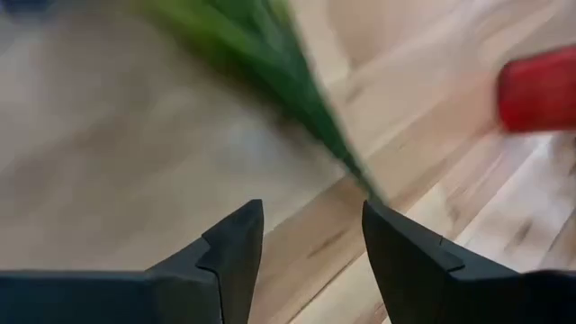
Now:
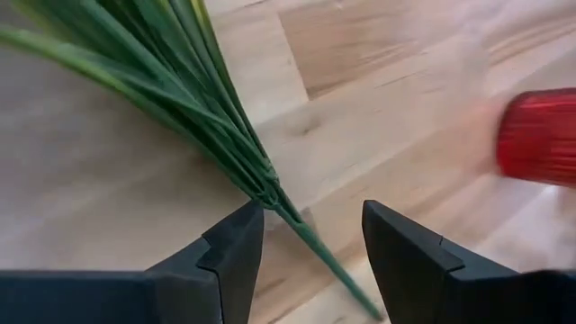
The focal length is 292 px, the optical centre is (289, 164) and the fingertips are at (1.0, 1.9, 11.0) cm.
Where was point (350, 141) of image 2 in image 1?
[384, 106]
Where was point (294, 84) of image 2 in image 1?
[339, 58]
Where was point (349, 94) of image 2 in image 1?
[380, 66]
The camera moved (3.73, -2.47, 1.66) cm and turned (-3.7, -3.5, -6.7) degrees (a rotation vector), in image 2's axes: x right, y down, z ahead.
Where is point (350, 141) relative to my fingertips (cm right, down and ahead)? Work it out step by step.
Same point in image 1: (384, 106)
Lens distortion: small
Corrected for the turn = (384, 106) rotated by (3.7, 3.5, 6.7) degrees = (413, 98)
Disparity in x = 413 - 350 = 63 px
Pixels from centre = 413 - 289 = 124 px
Depth = (focal length * move right - pixels from centre * move ahead) / disparity = (292 * 3.73 - 124 * 1.66) / 63 = (1089.16 - 205.84) / 63 = 883.32 / 63 = 14.0 cm
Right of the camera = (x - centre x) * depth / focal length = (350 - 289) * 14.0 / 292 = 2.9 cm
Down from the camera = (y - centre y) * depth / focal length = (141 - 164) * 14.0 / 292 = -1.1 cm
Offset = (right, down, depth) - fingertips = (2.9, -1.1, 14.0) - (1.0, 1.9, 11.0) = (1.9, -3.0, 3.0) cm
Would closing now pinch that exact spot? no
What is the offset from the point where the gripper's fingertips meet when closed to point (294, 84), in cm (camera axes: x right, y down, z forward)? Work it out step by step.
Same point in image 1: (339, 58)
Lens distortion: small
Corrected for the turn = (339, 58) rotated by (3.7, 3.5, 6.7) degrees = (373, 42)
Disparity in x = 373 - 294 = 79 px
Pixels from centre = 373 - 289 = 84 px
Depth = (focal length * move right - pixels from centre * move ahead) / disparity = (292 * 3.73 - 84 * 1.66) / 79 = (1089.16 - 139.44) / 79 = 949.72 / 79 = 12.0 cm
Right of the camera = (x - centre x) * depth / focal length = (294 - 289) * 12.0 / 292 = 0.2 cm
Down from the camera = (y - centre y) * depth / focal length = (84 - 164) * 12.0 / 292 = -3.3 cm
Offset = (right, down, depth) - fingertips = (0.2, -3.3, 12.0) - (1.0, 1.9, 11.0) = (-0.8, -5.2, 1.0) cm
Would closing now pinch that exact spot? no
